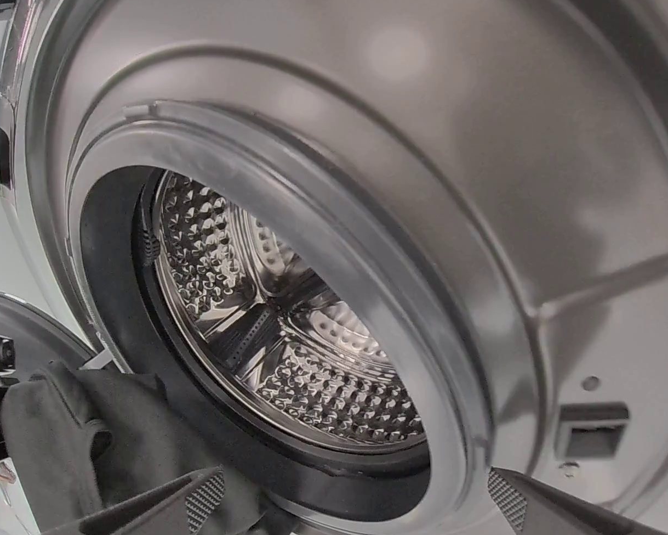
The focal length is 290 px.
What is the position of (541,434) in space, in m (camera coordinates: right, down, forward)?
(0.068, 0.051, 0.067)

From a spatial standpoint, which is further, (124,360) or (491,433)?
(124,360)

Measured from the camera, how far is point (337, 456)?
0.814 ft

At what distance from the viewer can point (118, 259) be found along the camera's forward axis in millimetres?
208

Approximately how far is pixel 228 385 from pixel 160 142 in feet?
0.99

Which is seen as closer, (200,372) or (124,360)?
(124,360)

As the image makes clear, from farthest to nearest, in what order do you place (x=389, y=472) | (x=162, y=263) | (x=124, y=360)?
1. (x=162, y=263)
2. (x=124, y=360)
3. (x=389, y=472)

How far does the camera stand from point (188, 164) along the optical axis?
8.6cm

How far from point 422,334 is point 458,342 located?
0.41 inches

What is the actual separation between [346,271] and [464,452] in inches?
3.06

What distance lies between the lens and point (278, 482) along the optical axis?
0.23 metres

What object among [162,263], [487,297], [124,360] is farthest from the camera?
[162,263]

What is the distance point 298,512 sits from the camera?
204 millimetres

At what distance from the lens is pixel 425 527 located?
0.379ft

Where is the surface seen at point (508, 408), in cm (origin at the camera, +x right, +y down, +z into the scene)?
(5.4, 4.1, 7.1)

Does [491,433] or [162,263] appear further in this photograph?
[162,263]

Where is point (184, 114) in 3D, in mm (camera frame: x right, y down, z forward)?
(-48, -51, 84)

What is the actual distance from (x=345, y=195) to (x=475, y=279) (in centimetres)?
3.8

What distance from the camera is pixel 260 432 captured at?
28.9cm

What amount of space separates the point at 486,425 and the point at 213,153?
12.0 cm

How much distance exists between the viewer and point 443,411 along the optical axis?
0.08 meters

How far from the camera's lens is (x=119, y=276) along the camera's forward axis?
218 mm

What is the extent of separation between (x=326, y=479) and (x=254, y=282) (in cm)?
36.7
